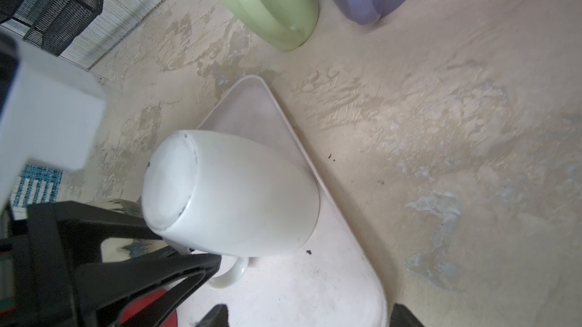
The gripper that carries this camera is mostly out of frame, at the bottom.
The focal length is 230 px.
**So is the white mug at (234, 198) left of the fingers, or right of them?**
left

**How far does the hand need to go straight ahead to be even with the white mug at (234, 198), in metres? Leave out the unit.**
0.047

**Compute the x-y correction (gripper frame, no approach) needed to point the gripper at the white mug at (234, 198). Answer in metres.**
left: 0.039; up: 0.029

